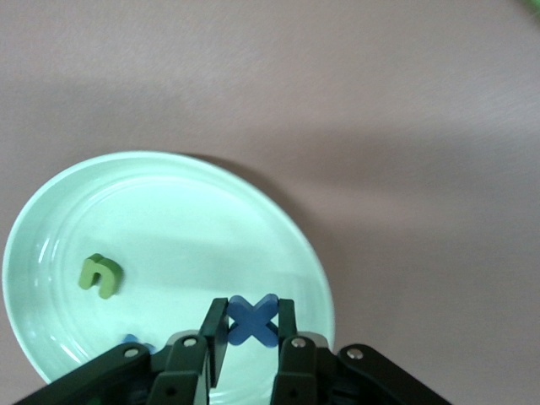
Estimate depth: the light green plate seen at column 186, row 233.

7.9 inches

